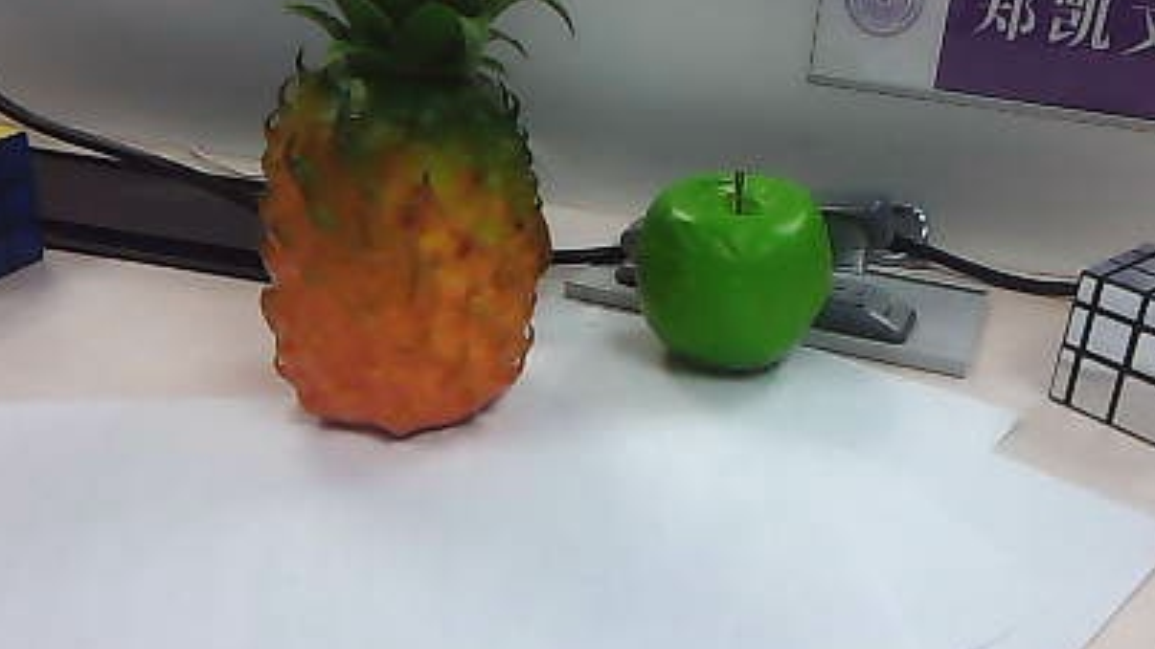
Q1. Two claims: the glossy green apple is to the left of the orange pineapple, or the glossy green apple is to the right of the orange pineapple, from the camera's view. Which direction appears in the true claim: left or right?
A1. right

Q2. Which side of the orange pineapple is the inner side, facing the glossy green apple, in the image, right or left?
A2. right

